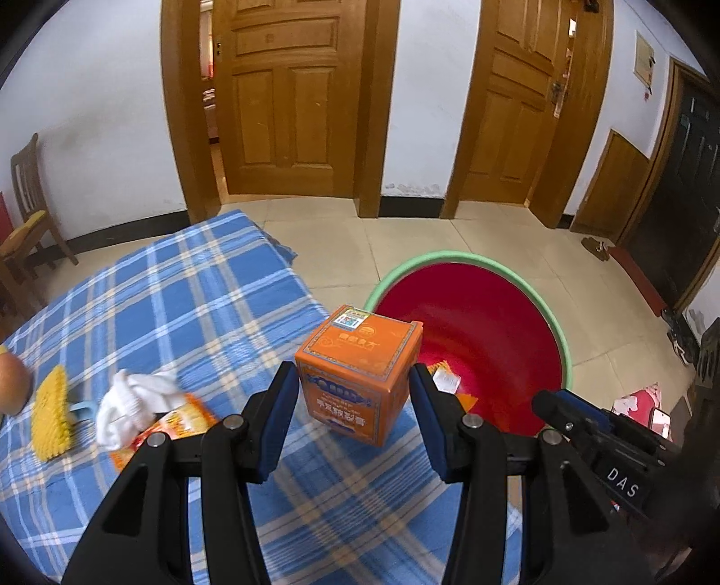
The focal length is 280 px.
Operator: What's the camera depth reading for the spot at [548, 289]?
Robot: about 1126 mm
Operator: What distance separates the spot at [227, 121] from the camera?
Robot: about 1167 mm
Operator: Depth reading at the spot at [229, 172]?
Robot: about 1386 mm
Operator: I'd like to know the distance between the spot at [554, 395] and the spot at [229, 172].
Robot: about 1724 mm
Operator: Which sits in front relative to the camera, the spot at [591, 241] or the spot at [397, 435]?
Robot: the spot at [397, 435]
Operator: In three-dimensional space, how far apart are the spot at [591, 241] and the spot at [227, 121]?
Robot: about 2494 mm
